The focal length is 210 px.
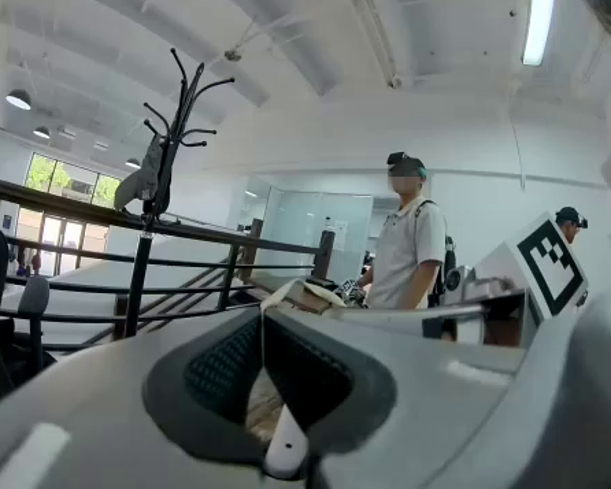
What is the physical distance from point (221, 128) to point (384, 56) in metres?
3.804

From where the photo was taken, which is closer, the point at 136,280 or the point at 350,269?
the point at 136,280

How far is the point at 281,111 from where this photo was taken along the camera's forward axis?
133.13 inches

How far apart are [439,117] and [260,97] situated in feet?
10.247

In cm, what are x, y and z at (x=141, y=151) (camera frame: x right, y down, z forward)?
(-488.4, -271.2, 454.3)

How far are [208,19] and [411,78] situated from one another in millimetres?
2929

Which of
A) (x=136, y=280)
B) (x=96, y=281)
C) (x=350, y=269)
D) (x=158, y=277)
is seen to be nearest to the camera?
(x=136, y=280)

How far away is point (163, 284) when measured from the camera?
2.401 metres

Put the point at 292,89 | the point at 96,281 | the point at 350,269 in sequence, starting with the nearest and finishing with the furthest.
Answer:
the point at 96,281, the point at 292,89, the point at 350,269

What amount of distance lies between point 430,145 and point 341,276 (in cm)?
310.4

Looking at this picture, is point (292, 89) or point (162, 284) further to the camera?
point (292, 89)

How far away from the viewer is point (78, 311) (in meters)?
1.471

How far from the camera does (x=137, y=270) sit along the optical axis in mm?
615

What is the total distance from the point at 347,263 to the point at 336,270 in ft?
0.936

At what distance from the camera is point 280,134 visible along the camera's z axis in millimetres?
3407

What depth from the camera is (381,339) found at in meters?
0.077

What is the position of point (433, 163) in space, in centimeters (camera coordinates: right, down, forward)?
(163.4, -92.6, 235.1)

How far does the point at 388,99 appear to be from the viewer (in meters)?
2.566

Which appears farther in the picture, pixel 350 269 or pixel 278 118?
pixel 350 269

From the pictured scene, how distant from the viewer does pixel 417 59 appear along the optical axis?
189.1cm

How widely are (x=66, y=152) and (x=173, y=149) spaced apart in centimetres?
660.6

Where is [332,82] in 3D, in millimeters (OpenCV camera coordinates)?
(562, -2579, 2789)

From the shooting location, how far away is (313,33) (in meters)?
1.825
